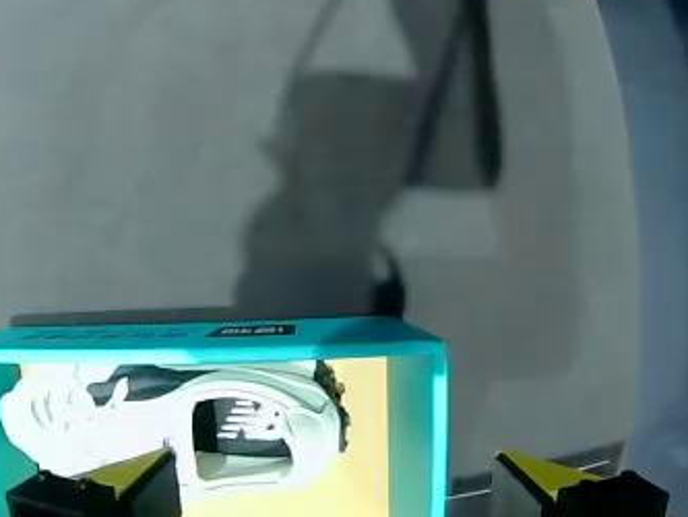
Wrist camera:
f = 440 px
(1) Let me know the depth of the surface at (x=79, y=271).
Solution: 0.342 metres
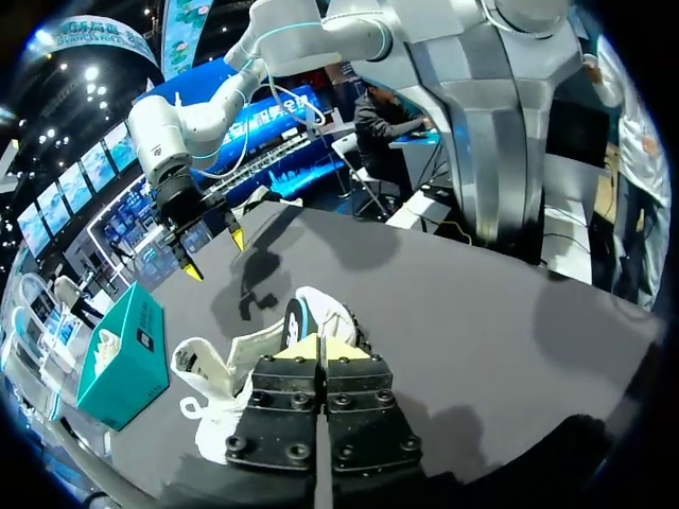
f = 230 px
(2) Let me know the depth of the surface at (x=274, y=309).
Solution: 0.417 metres
